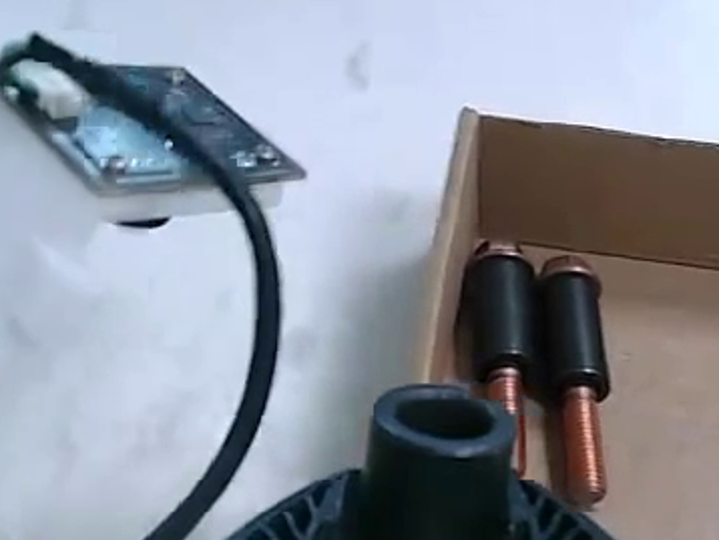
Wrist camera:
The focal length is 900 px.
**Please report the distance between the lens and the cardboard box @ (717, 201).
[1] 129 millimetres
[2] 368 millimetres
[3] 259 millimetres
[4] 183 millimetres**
3

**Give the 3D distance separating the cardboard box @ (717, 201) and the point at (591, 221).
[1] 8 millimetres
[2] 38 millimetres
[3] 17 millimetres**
2

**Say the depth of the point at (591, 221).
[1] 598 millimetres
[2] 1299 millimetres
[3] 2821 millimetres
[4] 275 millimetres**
4

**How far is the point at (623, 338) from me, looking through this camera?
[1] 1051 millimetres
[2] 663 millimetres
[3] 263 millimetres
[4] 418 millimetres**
3

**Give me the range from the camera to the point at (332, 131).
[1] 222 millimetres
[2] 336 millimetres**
2

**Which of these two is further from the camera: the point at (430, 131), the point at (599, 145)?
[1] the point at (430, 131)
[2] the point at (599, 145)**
1

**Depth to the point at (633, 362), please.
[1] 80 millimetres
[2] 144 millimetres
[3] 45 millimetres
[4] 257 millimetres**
4

